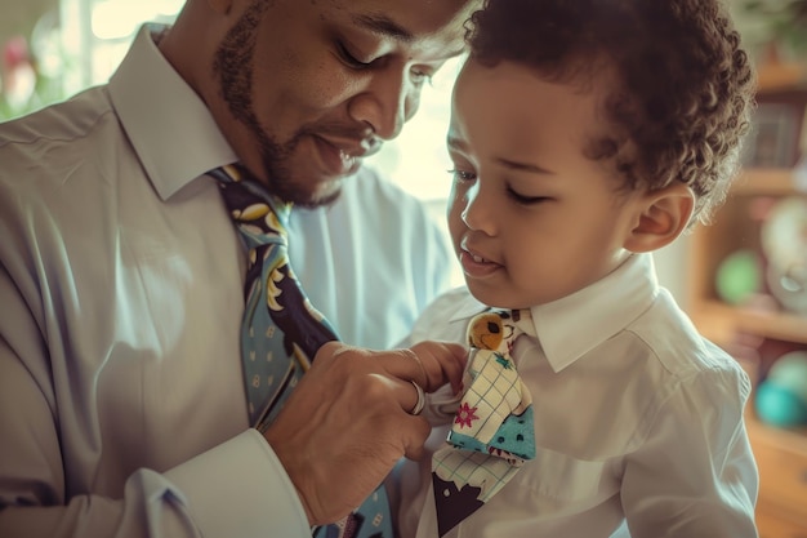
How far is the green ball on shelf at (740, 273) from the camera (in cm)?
266.2
